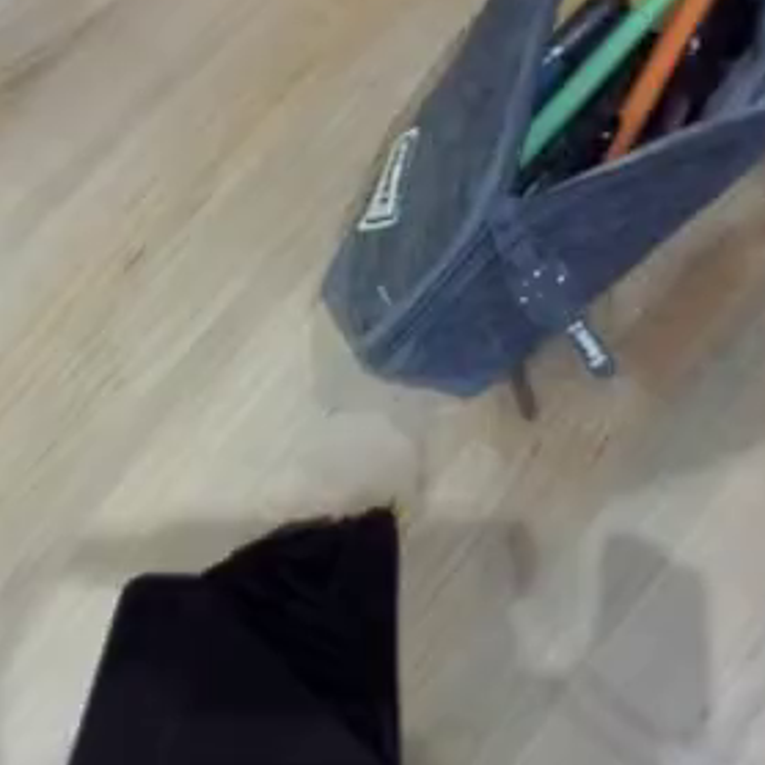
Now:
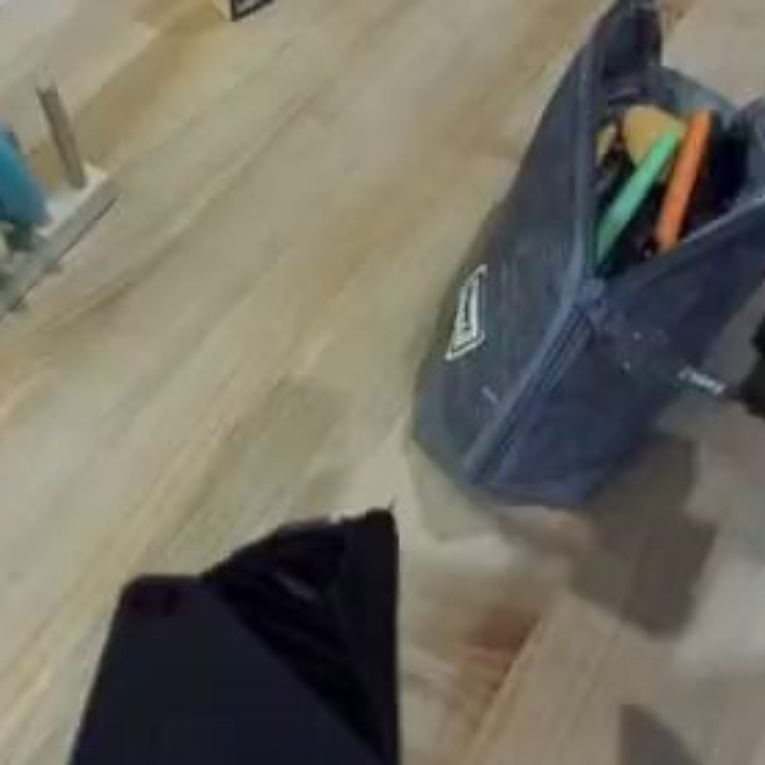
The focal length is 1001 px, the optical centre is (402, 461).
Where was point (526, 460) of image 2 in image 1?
[420, 360]
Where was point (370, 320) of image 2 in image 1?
[303, 146]
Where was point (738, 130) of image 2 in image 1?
out of view
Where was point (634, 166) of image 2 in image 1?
[628, 7]
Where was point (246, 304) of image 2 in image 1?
[170, 105]
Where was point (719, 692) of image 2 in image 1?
[569, 602]
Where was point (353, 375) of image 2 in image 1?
[274, 210]
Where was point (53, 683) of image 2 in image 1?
out of view
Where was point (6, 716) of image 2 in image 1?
out of view
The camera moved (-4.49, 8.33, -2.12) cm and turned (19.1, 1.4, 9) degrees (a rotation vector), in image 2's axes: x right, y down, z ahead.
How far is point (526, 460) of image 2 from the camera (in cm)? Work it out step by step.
Same point in image 1: (420, 360)
Lens distortion: small
With the camera's turn undone = (420, 360) rotated by (-19.1, -1.4, -9) degrees = (406, 697)
Shift in y = 697 − 460 = 237 px
Pixels from centre = 697 − 461 = 236 px
Depth = (focal length × move down − pixels from centre × move ahead) / shift = (1001 × 8.33 − 236 × (-2.12)) / 237 = (8338.33 − (-500.32)) / 237 = 8838.65 / 237 = 37.3 cm
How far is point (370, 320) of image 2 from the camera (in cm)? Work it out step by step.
Same point in image 1: (303, 146)
Lens distortion: small
With the camera's turn undone = (303, 146) rotated by (-19.1, -1.4, -9) degrees = (262, 508)
Shift in y = 508 − 320 = 188 px
Pixels from centre = 508 − 461 = 47 px
Depth = (focal length × move down − pixels from centre × move ahead) / shift = (1001 × 8.33 − 47 × (-2.12)) / 188 = (8338.33 − (-99.64)) / 188 = 8437.97 / 188 = 44.9 cm
